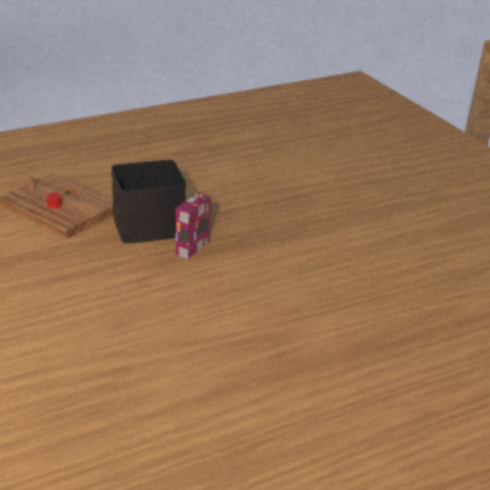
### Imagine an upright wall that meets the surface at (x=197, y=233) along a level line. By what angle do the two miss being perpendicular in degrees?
90 deg

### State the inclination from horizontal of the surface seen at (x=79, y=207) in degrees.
0 deg

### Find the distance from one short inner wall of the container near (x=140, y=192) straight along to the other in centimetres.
8.7 cm

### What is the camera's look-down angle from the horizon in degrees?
31 deg

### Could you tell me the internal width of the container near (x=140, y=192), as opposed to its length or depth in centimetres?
7.6 cm

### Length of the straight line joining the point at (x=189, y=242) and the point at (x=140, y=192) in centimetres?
9.2 cm

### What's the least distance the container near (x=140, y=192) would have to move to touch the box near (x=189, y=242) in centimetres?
1.7 cm

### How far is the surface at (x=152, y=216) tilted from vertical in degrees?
0 deg

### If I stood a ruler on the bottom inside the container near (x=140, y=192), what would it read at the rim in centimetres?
7.9 cm

